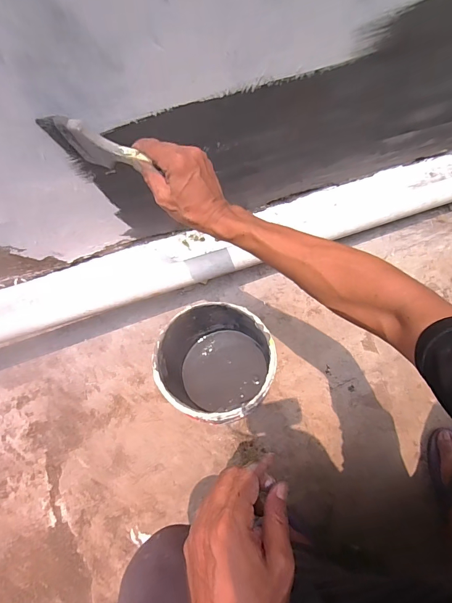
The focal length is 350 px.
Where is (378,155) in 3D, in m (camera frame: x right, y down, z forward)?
(0.311, -0.296, 0.715)

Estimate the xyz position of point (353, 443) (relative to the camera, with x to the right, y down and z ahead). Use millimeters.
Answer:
(233, 260, 621)

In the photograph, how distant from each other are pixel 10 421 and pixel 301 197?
29.96 inches

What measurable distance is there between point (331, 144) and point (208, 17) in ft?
1.118

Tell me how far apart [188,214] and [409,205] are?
48.3 cm

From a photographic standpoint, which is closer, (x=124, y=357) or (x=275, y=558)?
(x=275, y=558)

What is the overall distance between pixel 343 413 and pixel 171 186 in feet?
1.630

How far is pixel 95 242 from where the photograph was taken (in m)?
0.741

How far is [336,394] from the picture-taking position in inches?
25.79

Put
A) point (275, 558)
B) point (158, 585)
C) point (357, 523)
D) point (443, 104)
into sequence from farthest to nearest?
point (443, 104) > point (357, 523) > point (158, 585) > point (275, 558)

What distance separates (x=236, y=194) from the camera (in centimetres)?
70.6

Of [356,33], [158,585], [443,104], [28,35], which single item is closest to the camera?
[158,585]

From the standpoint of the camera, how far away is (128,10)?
1.282ft

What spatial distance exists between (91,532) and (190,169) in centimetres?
63.4

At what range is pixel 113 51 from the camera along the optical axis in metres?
0.423

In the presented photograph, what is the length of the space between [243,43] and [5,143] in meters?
0.336

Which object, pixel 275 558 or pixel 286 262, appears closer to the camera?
pixel 275 558

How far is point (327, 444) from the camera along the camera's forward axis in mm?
626

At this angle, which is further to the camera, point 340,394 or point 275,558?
point 340,394

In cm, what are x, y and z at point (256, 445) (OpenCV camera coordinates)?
(5.7, 26.5, 63.2)

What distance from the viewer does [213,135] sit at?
0.571 meters

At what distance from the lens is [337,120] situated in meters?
0.632

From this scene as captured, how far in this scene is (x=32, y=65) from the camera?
1.375ft
